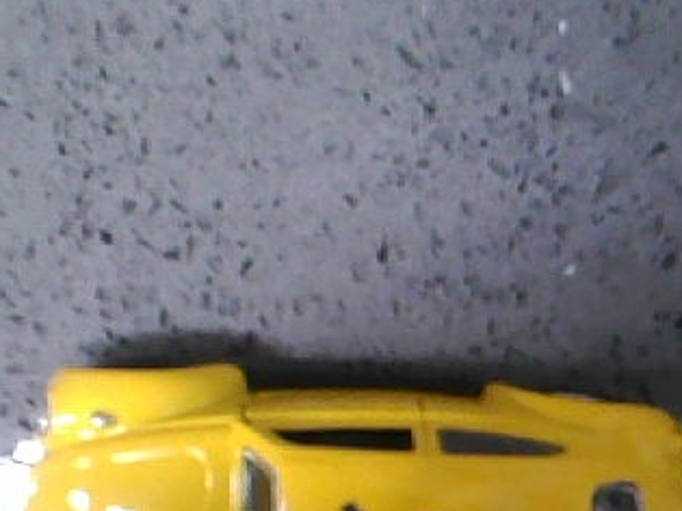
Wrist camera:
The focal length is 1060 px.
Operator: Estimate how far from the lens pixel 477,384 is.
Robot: 6.9 inches
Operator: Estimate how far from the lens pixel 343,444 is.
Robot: 5.8 inches
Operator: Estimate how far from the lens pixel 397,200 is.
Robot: 7.0 inches
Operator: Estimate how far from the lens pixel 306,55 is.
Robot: 7.0 inches
